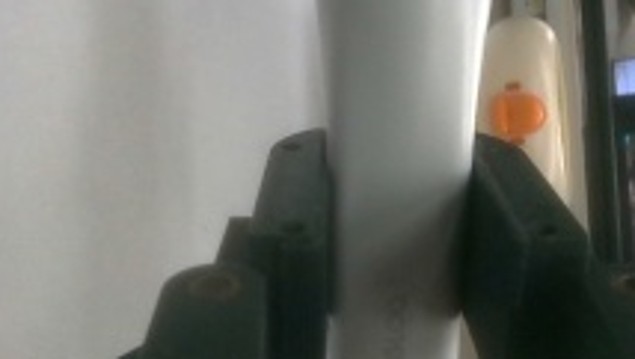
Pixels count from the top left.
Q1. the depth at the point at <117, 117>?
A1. About 16.7 cm.

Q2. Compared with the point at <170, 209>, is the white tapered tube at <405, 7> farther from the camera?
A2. no

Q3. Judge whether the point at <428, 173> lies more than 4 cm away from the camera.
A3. yes

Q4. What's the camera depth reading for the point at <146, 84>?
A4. About 17.9 cm from the camera.

